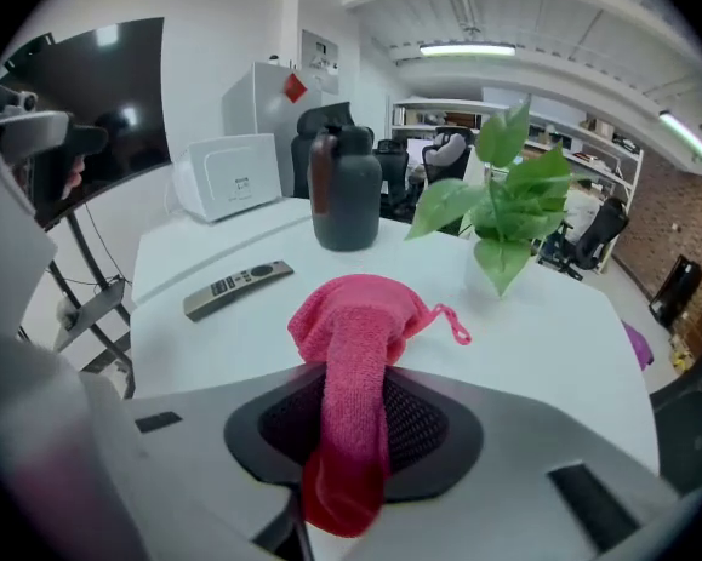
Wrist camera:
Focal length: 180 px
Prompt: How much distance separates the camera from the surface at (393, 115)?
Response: 224.5 cm.

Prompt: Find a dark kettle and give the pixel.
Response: (346, 189)

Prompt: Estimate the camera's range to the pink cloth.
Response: 9.1 cm.

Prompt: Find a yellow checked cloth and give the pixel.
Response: I don't see a yellow checked cloth.

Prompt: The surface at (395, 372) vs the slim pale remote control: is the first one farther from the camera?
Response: No.

